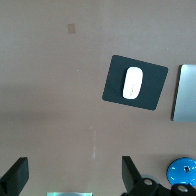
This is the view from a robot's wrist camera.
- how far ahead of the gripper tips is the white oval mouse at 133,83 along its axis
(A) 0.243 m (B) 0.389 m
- (B)
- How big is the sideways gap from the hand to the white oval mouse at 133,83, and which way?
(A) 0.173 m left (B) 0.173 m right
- (B)
